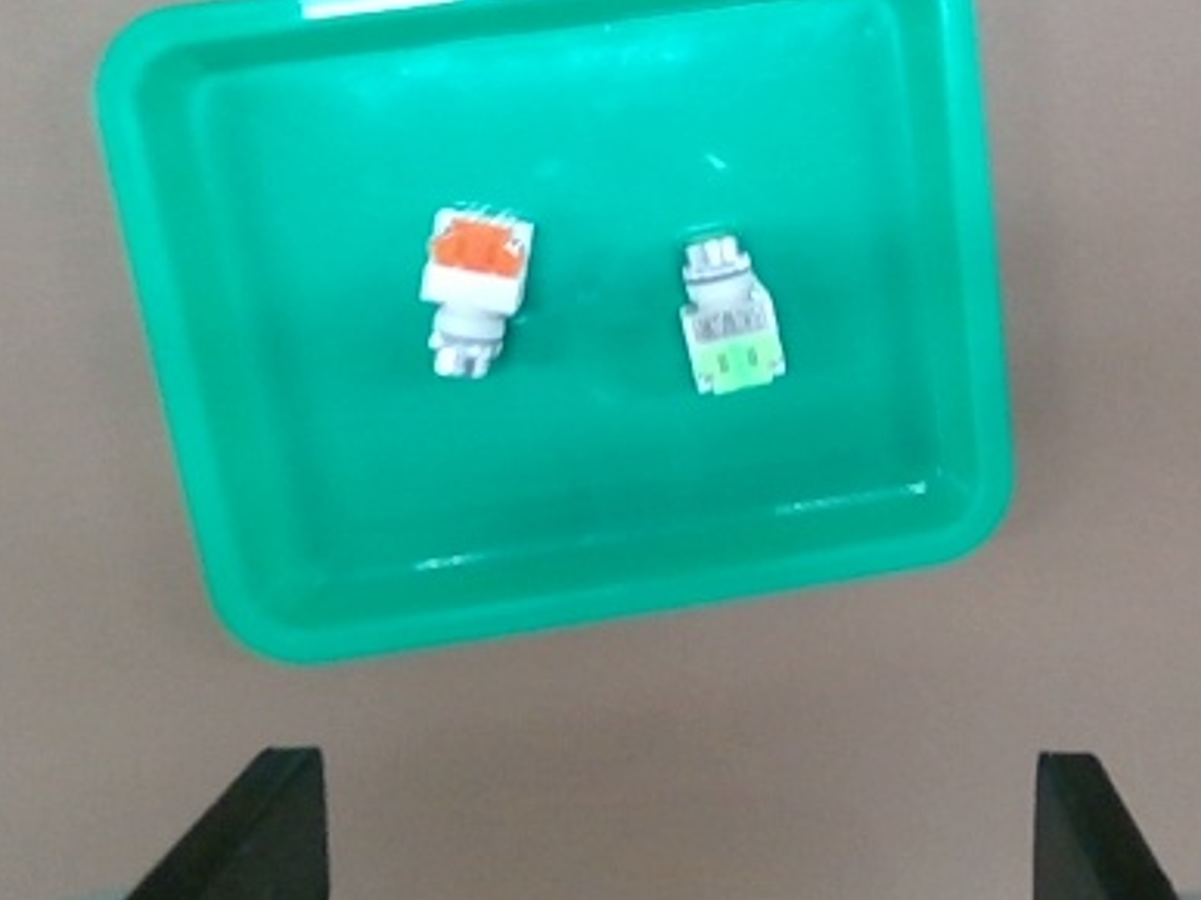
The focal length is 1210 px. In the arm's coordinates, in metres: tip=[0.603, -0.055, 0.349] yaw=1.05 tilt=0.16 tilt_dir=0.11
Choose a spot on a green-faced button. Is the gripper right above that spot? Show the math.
Green-faced button: at (724, 315)
Where the gripper would land: (654, 294)
Gap right in the picture ≈ 0.028 m
Gap up in the picture ≈ -0.004 m
Picture right, in the arm's axes = (cos(yaw), sin(yaw)) = (cos(1.05), sin(1.05)) = (0.498, 0.867)
Picture up, in the arm's axes = (-sin(yaw), cos(yaw)) = (-0.867, 0.498)
Move = gap right × picture right + gap up × picture up = 0.028 × (0.498, 0.867) + (-0.004) × (-0.867, 0.498) = (0.017, 0.022) m
Goal = tip + move = (0.603, -0.055) + (0.017, 0.022) = (0.620, -0.033) m
Distance to move = √(0.017² + 0.022²) = 0.028 m
Lined up (within 0.02 m)? 0.028 ≥ 0.02, so no
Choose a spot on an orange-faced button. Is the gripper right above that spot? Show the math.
Orange-faced button: at (479, 280)
Where the gripper would land: (654, 294)
Gap right in the picture ≈ -0.067 m
Gap up in the picture ≈ 0.015 m
Picture right, in the arm's axes = (cos(yaw), sin(yaw)) = (cos(1.05), sin(1.05)) = (0.498, 0.867)
Picture up, in the arm's axes = (-sin(yaw), cos(yaw)) = (-0.867, 0.498)
Move = gap right × picture right + gap up × picture up = -0.067 × (0.498, 0.867) + 0.015 × (-0.867, 0.498) = (-0.046, -0.051) m
Goal = tip + move = (0.603, -0.055) + (-0.046, -0.051) = (0.557, -0.106) m
Distance to move = √((-0.046)² + (-0.051)²) = 0.069 m
Lined up (within 0.02 m)? 0.069 ≥ 0.02, so no
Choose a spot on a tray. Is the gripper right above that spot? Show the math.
Tray: at (283, 436)
Where the gripper would land: (654, 294)
Gap right in the picture ≈ -0.156 m
Gap up in the picture ≈ -0.053 m
Picture right, in the arm's axes = (cos(yaw), sin(yaw)) = (cos(1.05), sin(1.05)) = (0.498, 0.867)
Picture up, in the arm's axes = (-sin(yaw), cos(yaw)) = (-0.867, 0.498)
Move = gap right × picture right + gap up × picture up = -0.156 × (0.498, 0.867) + (-0.053) × (-0.867, 0.498) = (-0.032, -0.162) m
Goal = tip + move = (0.603, -0.055) + (-0.032, -0.162) = (0.571, -0.217) m
Distance to move = √((-0.032)² + (-0.162)²) = 0.165 m
Lined up (within 0.02 m)? 0.165 ≥ 0.02, so no
